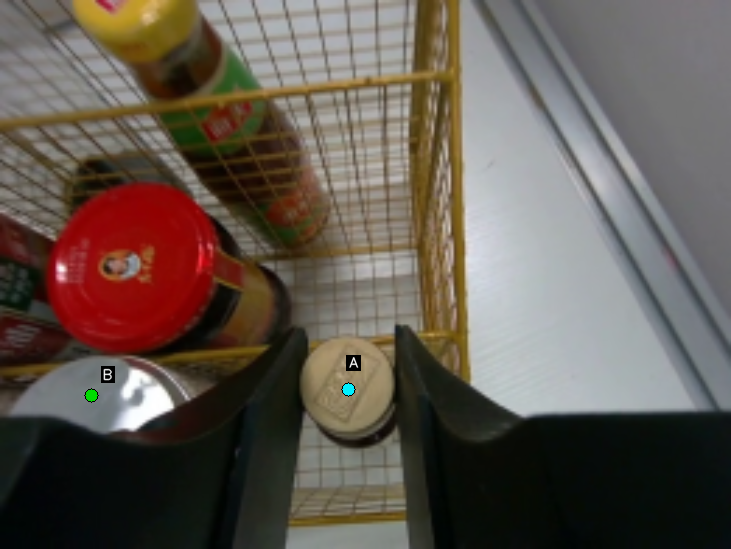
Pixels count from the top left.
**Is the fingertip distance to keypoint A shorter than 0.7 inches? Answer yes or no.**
No.

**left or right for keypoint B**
Left.

